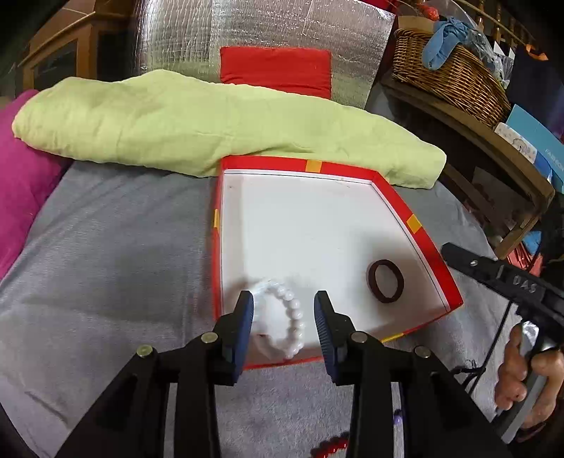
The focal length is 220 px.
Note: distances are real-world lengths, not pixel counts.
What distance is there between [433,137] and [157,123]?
1.069 meters

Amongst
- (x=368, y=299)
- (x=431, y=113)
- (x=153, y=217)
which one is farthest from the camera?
(x=431, y=113)

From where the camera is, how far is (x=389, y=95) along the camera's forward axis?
75.8 cm

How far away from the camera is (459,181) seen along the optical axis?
0.611 m

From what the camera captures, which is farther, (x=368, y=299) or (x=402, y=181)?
(x=402, y=181)

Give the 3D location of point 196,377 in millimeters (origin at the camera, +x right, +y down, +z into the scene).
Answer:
(-25, 40, 50)

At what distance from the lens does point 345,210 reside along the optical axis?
0.292 m

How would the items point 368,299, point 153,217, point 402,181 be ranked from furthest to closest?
point 402,181, point 153,217, point 368,299

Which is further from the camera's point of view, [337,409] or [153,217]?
[153,217]

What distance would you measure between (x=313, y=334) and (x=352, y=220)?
0.545 ft

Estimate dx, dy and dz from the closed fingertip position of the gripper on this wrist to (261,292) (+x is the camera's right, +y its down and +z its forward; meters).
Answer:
(-0.018, 0.010, 0.058)

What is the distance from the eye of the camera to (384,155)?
34.5cm

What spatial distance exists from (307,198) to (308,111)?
0.590 ft

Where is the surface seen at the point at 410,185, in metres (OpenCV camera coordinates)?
(0.281, -0.124, 0.403)

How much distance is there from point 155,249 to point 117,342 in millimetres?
107

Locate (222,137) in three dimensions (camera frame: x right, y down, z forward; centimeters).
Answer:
(-7.9, -13.9, 25.7)

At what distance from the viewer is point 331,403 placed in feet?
0.446

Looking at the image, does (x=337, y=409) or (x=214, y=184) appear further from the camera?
(x=214, y=184)

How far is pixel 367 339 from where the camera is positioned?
7.5 centimetres

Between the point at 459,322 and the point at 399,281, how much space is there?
0.403 ft

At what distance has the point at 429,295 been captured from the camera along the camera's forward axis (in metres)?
0.218

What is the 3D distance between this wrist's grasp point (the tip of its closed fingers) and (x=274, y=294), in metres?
0.063

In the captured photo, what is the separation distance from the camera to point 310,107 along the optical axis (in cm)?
34.4

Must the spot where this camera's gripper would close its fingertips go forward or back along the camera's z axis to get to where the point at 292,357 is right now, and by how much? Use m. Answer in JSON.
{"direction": "forward", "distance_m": 0.025}

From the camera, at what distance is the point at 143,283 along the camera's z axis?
17.7cm

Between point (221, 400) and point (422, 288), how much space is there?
0.812 feet

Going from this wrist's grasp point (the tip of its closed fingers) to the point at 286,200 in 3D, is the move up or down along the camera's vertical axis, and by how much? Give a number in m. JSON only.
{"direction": "up", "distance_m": 0.090}
